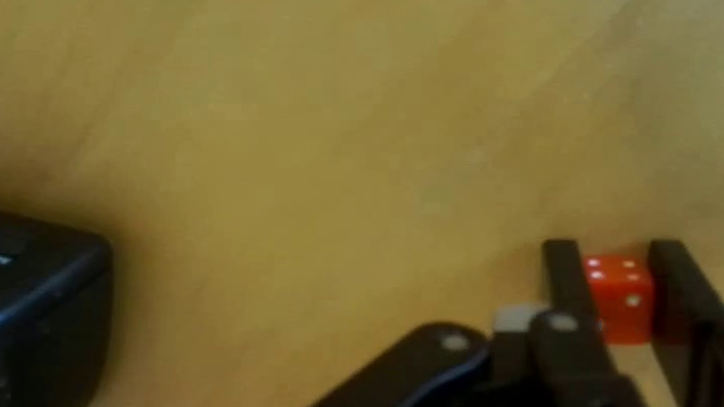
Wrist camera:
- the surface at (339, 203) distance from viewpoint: 0.173 m.
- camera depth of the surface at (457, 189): 0.167 m.
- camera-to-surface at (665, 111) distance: 0.153 m.
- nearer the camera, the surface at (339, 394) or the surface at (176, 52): The surface at (339, 394).
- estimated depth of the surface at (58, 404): 0.178 m.
